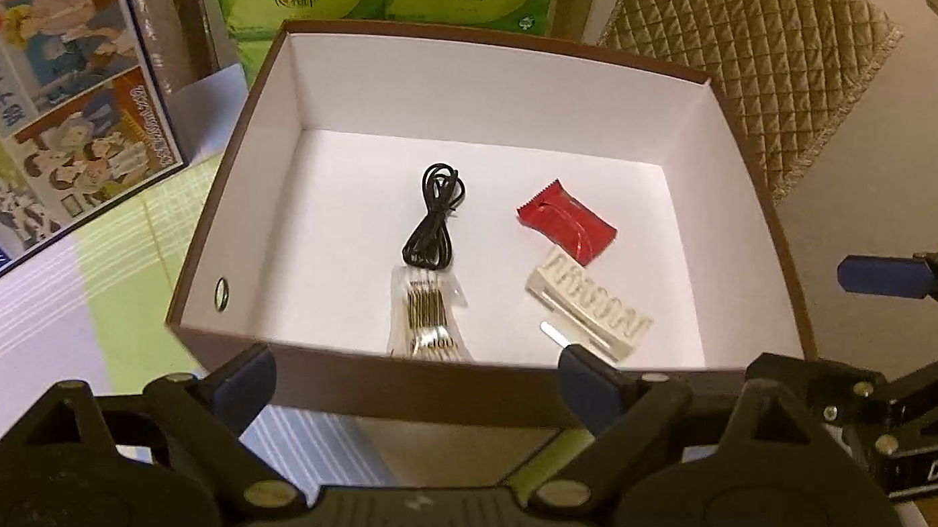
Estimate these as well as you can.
Cutting a strip off one side of this photo to lose the white hair clip near <589, 311> but keep the quilted chair near <749, 38>, which side should I cut, right or left? Left.
If a gradient fades the image to black at its top edge, which of the red wrapped packet near <568, 221> or the quilted chair near <749, 38> would be dimmed more? The quilted chair.
Copying the photo's arrangement of the red wrapped packet near <568, 221> and the quilted chair near <749, 38> onto a shelf, which side would the red wrapped packet near <568, 221> occupy, left or right? Left.
Going by the picture, should the blue milk carton box near <19, 112> be shifted left or right to make it more off-centre? Left.
Turning the image 90 degrees counterclockwise, in which half would the blue milk carton box near <19, 112> land, bottom or top? Bottom.
